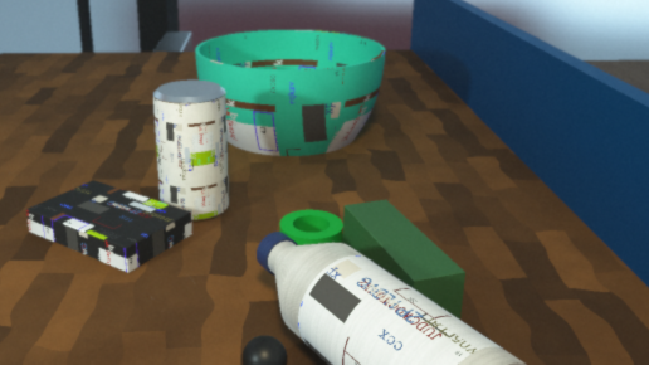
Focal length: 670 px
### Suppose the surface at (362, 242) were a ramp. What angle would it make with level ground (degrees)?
90°

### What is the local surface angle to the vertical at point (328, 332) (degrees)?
15°

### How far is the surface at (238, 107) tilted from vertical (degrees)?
13°

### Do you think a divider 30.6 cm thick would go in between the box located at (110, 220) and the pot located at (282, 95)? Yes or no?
No

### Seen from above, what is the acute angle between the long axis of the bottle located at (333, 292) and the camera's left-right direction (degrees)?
54°

